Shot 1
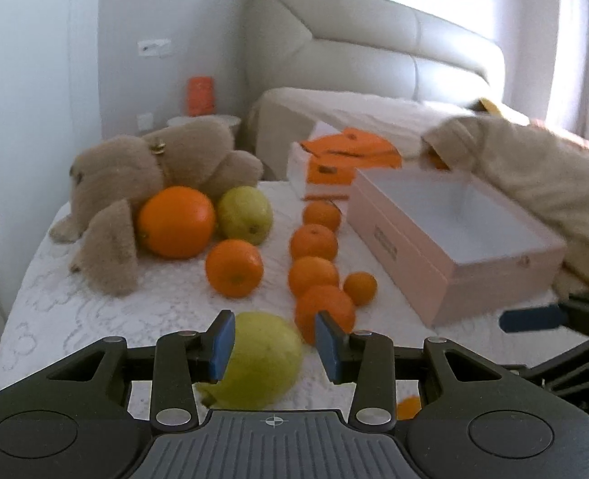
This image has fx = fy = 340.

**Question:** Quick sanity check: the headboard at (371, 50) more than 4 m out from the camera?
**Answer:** No

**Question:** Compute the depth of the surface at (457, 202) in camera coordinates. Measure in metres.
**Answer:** 0.46

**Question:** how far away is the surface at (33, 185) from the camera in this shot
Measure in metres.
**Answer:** 0.68

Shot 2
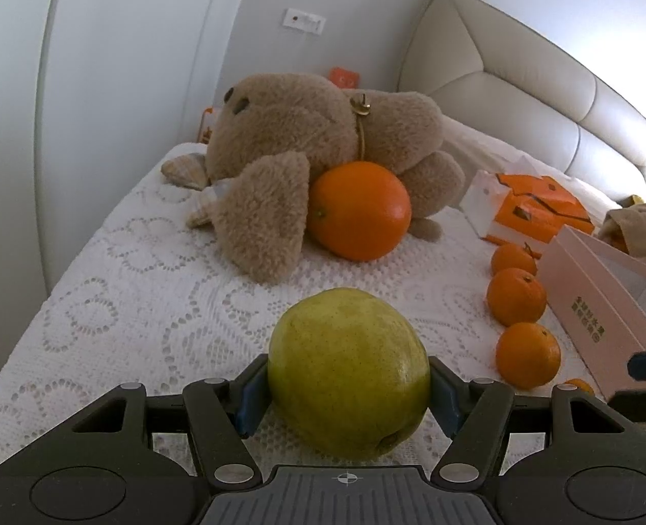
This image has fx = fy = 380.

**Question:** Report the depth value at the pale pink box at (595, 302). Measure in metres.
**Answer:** 0.26

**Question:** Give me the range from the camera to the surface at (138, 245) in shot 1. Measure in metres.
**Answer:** 0.33

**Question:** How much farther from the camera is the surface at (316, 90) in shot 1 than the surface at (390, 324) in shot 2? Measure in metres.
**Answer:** 1.31

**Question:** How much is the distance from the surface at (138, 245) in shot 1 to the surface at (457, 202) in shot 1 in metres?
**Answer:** 0.43

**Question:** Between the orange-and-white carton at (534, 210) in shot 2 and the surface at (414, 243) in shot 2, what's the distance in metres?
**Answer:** 0.16

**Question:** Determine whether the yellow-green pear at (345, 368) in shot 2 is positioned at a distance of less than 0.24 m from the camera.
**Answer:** Yes

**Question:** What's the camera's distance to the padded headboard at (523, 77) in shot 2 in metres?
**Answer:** 1.34

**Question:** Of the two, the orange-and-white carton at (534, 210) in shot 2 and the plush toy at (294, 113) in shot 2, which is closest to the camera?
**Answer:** plush toy

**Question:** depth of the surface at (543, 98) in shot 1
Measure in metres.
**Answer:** 1.88

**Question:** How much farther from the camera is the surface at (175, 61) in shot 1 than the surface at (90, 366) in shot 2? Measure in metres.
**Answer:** 1.28

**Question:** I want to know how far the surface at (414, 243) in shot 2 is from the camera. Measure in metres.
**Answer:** 0.33

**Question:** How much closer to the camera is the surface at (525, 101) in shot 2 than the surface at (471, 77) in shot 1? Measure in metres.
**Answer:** 0.40

